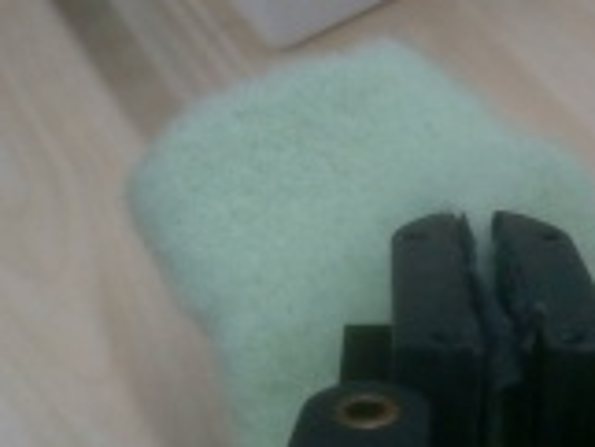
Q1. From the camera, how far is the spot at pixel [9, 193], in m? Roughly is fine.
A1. 0.21 meters

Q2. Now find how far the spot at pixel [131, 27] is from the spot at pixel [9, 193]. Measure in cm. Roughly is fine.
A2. 6 centimeters

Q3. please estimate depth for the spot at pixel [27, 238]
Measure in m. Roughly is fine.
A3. 0.20 meters

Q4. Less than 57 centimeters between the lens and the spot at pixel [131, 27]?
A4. yep

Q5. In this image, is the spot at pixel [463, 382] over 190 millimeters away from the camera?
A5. nope

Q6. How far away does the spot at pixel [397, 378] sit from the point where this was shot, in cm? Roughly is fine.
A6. 8 centimeters

